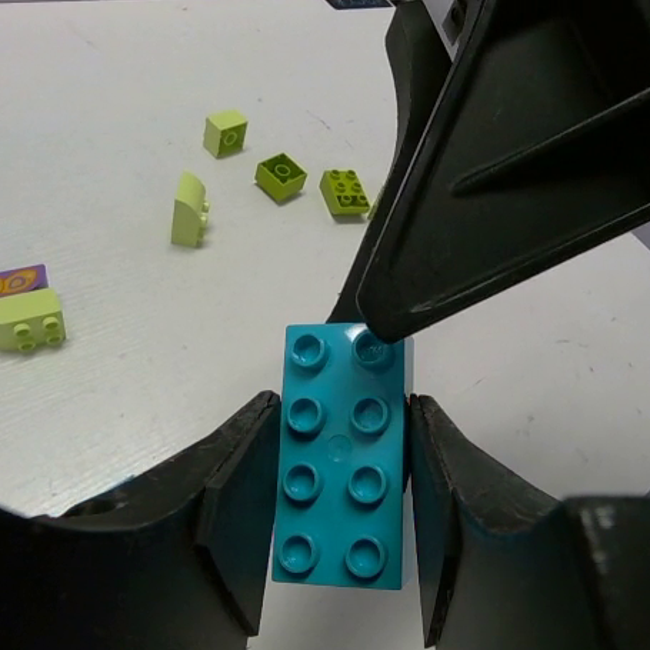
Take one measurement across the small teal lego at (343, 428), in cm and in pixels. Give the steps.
Actual span ≈ 6.2 cm
Endpoints: (337, 585), (348, 325)
Span in the image = √((348 − 337)² + (585 − 325)²) = 260 px
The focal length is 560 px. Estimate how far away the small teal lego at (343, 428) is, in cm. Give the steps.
Depth = focal length × actual span / span in the image = 560 × 6.2 / 260 = 13.4 cm
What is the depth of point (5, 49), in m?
0.490
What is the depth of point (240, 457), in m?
0.098
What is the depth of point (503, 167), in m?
0.119
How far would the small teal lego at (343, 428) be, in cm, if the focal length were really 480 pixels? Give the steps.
Depth = focal length × actual span / span in the image = 480 × 6.2 / 260 = 11.4 cm
